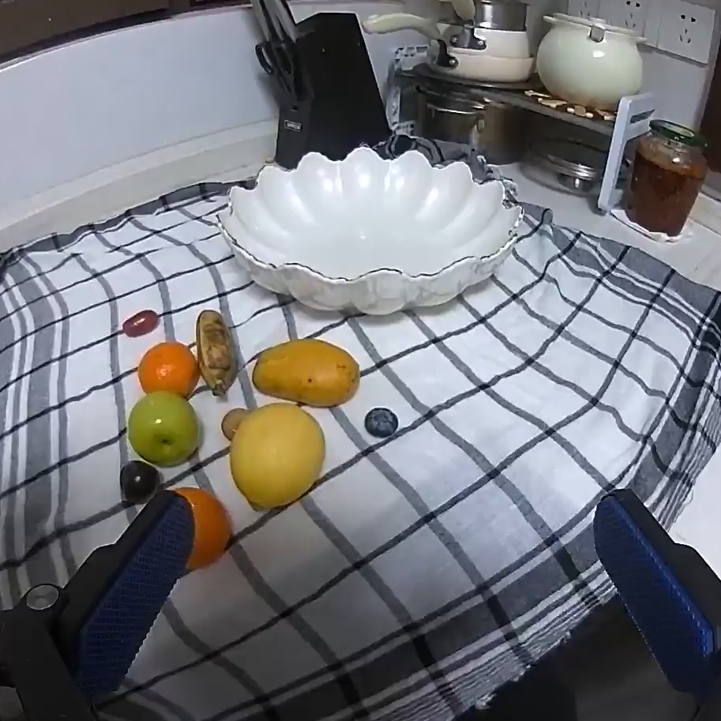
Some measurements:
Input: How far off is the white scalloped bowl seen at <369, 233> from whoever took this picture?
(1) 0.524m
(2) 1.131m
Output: (1)
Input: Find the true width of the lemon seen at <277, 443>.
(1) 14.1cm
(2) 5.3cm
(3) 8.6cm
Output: (2)
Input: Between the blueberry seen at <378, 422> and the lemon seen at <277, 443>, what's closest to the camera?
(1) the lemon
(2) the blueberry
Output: (1)
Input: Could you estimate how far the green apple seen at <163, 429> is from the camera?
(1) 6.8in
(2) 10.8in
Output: (2)
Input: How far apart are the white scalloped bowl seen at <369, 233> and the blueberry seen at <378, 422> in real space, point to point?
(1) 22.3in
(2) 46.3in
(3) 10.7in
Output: (3)
